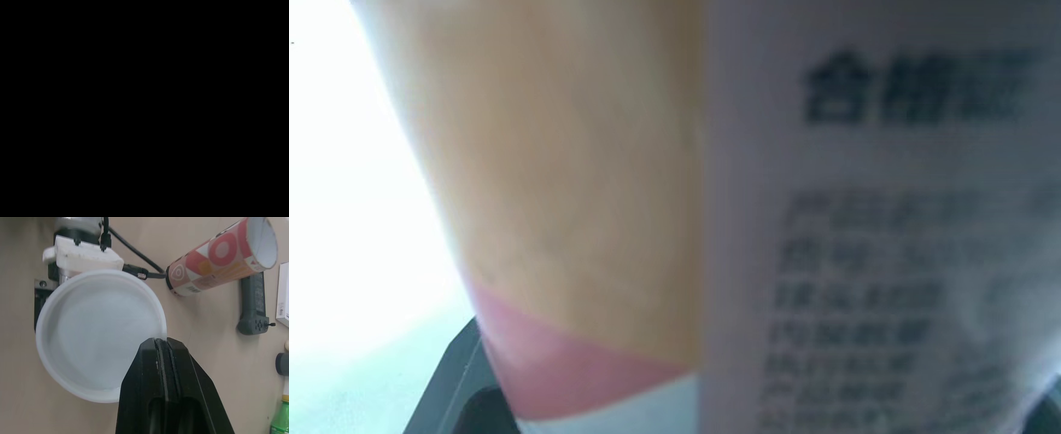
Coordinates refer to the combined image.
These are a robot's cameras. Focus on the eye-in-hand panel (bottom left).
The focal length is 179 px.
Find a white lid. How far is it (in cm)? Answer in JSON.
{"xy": [97, 334], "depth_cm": 10.4}
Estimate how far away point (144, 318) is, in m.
0.105
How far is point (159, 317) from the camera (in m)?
0.103
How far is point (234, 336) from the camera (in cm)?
38.9
